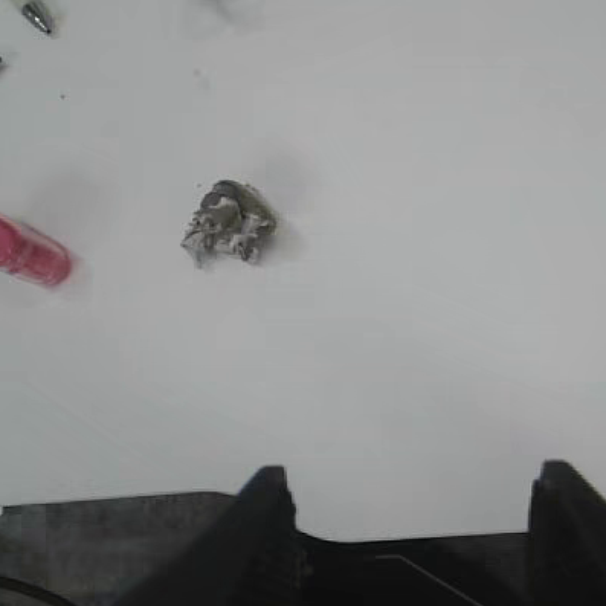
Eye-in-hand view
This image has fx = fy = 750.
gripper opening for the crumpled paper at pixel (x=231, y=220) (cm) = 3.4
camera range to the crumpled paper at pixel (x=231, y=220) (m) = 0.310
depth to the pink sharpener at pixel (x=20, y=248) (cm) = 31.4
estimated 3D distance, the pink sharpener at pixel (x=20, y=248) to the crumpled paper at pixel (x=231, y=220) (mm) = 89
